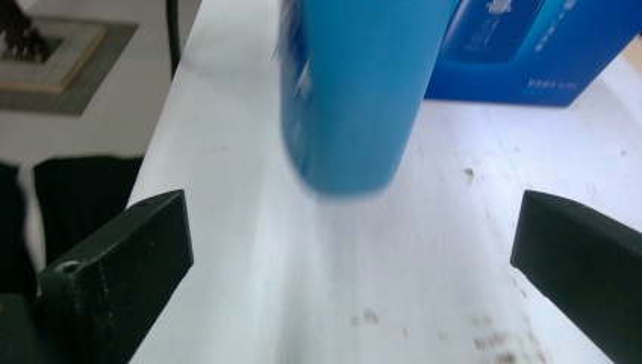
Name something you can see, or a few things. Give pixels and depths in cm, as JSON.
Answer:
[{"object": "carton", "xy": [530, 52], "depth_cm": 27.2}]

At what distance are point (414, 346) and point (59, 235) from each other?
1.012ft

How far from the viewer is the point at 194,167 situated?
0.250 m

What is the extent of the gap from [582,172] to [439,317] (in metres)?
0.190

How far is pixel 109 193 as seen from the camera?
336mm

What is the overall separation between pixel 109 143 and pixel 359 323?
1.231 meters

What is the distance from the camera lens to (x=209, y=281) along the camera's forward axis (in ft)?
0.657

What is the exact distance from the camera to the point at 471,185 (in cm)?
25.8

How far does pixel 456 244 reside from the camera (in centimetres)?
22.6

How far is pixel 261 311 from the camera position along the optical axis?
0.192 meters

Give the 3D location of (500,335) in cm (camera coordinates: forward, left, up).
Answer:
(19.3, -10.7, -9.1)

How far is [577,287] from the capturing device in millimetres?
75

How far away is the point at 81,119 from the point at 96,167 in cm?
106.9

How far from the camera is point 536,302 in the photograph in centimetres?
20.7

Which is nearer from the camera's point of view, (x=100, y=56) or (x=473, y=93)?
(x=473, y=93)

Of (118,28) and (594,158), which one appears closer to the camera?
(594,158)

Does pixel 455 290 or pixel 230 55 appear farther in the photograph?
pixel 230 55

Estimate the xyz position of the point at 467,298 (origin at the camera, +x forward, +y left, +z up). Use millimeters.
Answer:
(205, -92, -73)
